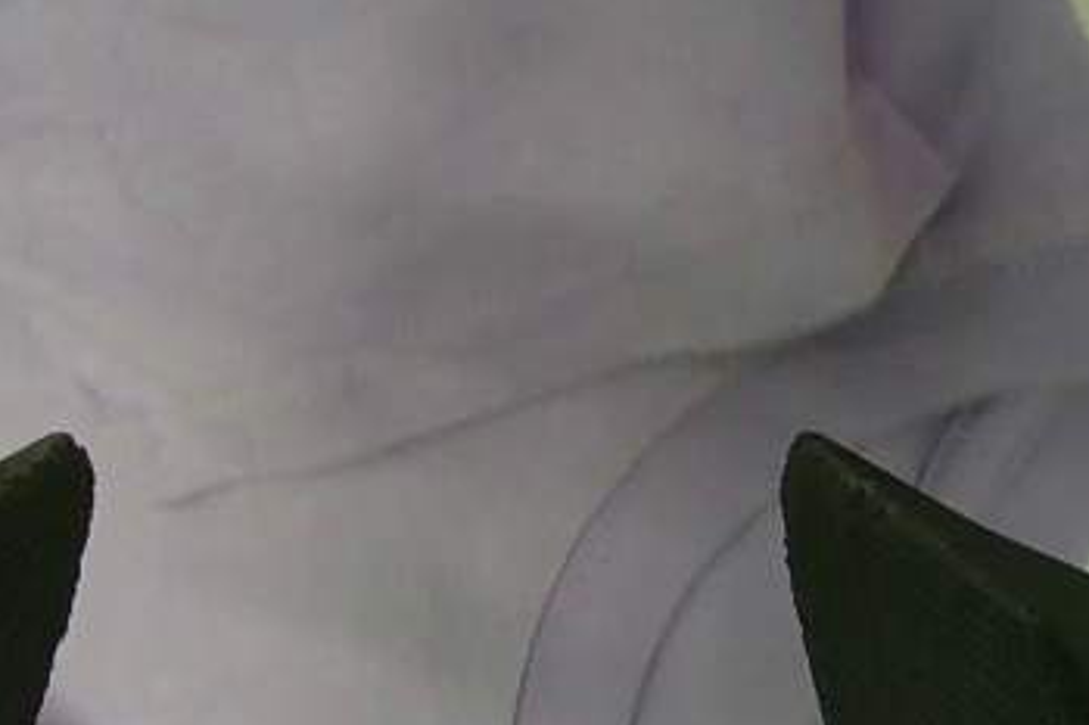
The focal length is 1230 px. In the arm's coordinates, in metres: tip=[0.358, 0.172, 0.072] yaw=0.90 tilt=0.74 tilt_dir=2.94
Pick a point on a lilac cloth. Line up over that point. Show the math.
Lilac cloth: pixel (465, 63)
Going straight down, the gripper lands at: (573, 344)
Gap right in the image ≈ -0.018 m
Gap up in the image ≈ 0.046 m
Image right, in the arm's axes = (cos(yaw), sin(yaw)) = (cos(0.90), sin(0.90)) = (0.622, 0.783)
Image up, in the arm's axes = (-sin(yaw), cos(yaw)) = (-0.783, 0.622)
Move = gap right * image right + gap up * image up = -0.018 * (0.622, 0.783) + 0.046 * (-0.783, 0.622) = (-0.047, 0.015) m
New position = tip + move = (0.358, 0.172) + (-0.047, 0.015) = (0.311, 0.187) m
Length of the move = sqrt((-0.047)^2 + 0.015^2) = 0.049 m
Lined up to begin with (within 0.02 m)? 0.049 >= 0.02, so no
